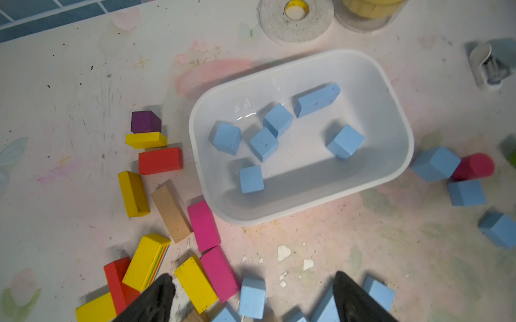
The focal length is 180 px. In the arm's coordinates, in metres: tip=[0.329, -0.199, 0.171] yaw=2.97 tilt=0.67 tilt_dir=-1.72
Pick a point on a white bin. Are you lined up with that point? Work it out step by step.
White bin: pixel (401, 155)
Where the gripper would land if lowered straight down: (255, 235)
Offset right in the image ≈ 0.165 m
Offset up in the image ≈ 0.086 m
Image right, in the arm's axes = (cos(yaw), sin(yaw)) = (cos(2.97), sin(2.97)) = (-0.985, 0.171)
Image up, in the arm's axes = (-sin(yaw), cos(yaw)) = (-0.171, -0.985)
Move = offset right · image right + offset up · image up = 0.165 · (-0.985, 0.171) + 0.086 · (-0.171, -0.985) = (-0.177, -0.056) m
Target = tip + move = (0.329, -0.199) + (-0.177, -0.056) = (0.152, -0.255) m
Distance to move = √((-0.177)² + (-0.056)²) = 0.186 m
Lined up (within 0.02 m)? 0.186 ≥ 0.02, so no
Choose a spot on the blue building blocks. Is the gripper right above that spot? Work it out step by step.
Blue building blocks: pixel (435, 163)
Where the gripper would land if lowered straight down: (255, 235)
Offset right in the image ≈ 0.229 m
Offset up in the image ≈ 0.085 m
Image right, in the arm's axes = (cos(yaw), sin(yaw)) = (cos(2.97), sin(2.97)) = (-0.985, 0.171)
Image up, in the arm's axes = (-sin(yaw), cos(yaw)) = (-0.171, -0.985)
Move = offset right · image right + offset up · image up = 0.229 · (-0.985, 0.171) + 0.085 · (-0.171, -0.985) = (-0.240, -0.045) m
Target = tip + move = (0.329, -0.199) + (-0.240, -0.045) = (0.089, -0.244) m
Distance to move = √((-0.240)² + (-0.045)²) = 0.244 m
Lined up (within 0.02 m)? 0.244 ≥ 0.02, so no
